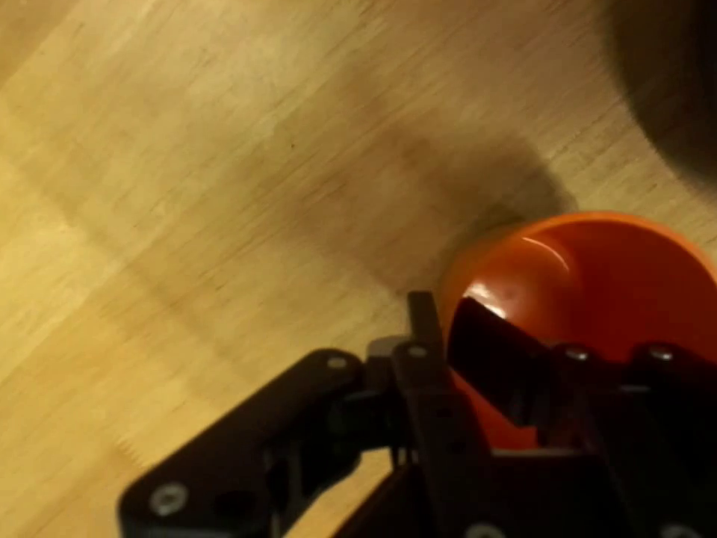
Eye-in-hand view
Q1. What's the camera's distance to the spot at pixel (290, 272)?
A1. roughly 0.225m

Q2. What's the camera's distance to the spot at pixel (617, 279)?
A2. roughly 0.198m

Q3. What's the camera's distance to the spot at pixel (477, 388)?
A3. roughly 0.150m

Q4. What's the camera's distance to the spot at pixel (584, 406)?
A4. roughly 0.099m

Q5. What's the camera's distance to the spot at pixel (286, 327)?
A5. roughly 0.233m

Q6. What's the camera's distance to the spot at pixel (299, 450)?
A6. roughly 0.102m

